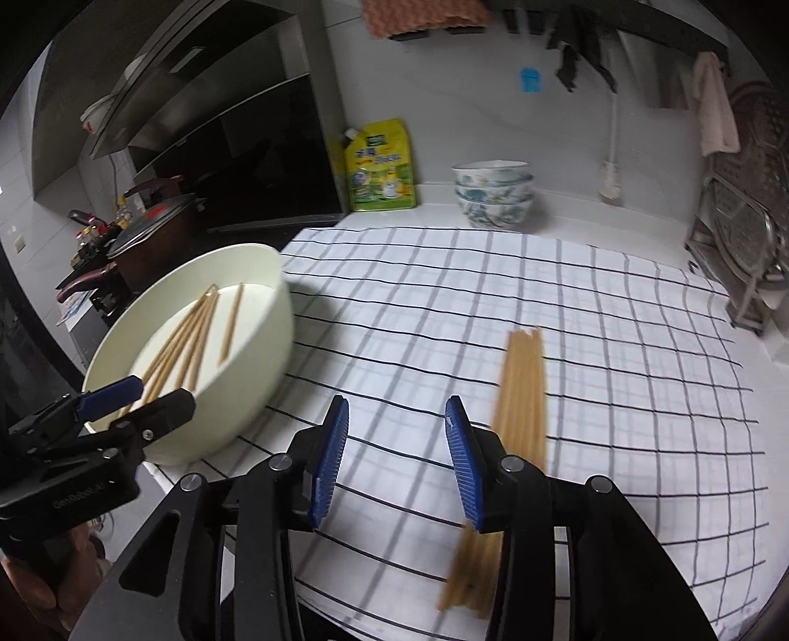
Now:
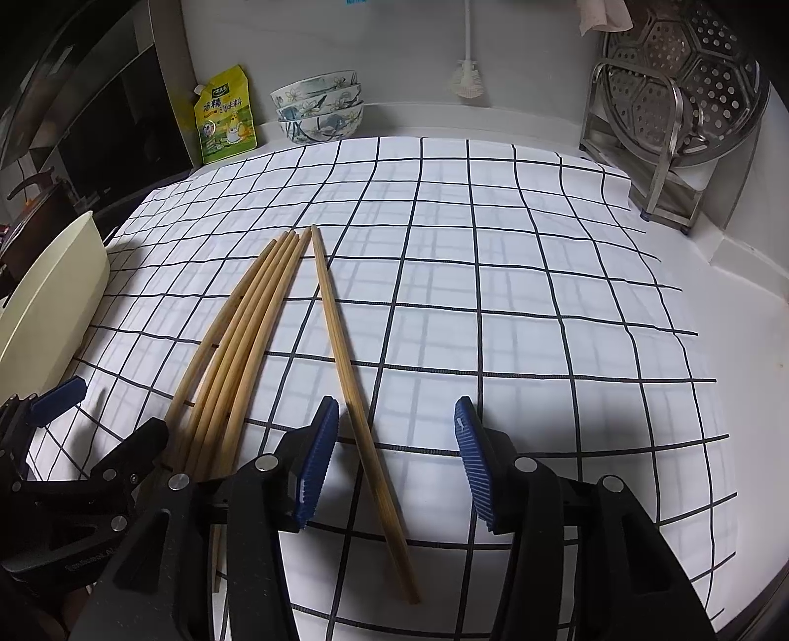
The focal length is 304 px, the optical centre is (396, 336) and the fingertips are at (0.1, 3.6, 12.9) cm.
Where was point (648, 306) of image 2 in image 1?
[732, 404]
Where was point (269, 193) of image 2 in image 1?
[471, 276]
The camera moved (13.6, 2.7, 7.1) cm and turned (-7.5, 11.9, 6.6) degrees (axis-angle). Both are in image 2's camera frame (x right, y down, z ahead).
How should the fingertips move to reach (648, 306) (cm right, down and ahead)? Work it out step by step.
Same point in image 1: (732, 404)
Lens distortion: too large to triangulate
Depth ≈ 14.8 cm
Right of the camera ≈ 16.6 cm
Down from the camera ≈ -1.9 cm
From the fingertips = (right, down, depth) - fingertips = (16.6, -1.9, 14.8) - (0.1, 3.6, 12.9) = (16.5, -5.5, 1.9) cm
Would the fingertips close on that exact spot? no
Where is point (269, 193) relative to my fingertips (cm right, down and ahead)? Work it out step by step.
Same point in image 1: (471, 276)
Lens distortion: too large to triangulate
Depth ≈ 26.8 cm
Right of the camera ≈ -13.0 cm
Down from the camera ≈ -14.8 cm
From the fingertips = (right, down, depth) - fingertips = (-13.0, -14.8, 26.8) - (0.1, 3.6, 12.9) = (-13.1, -18.4, 13.9) cm
Would the fingertips close on that exact spot? no
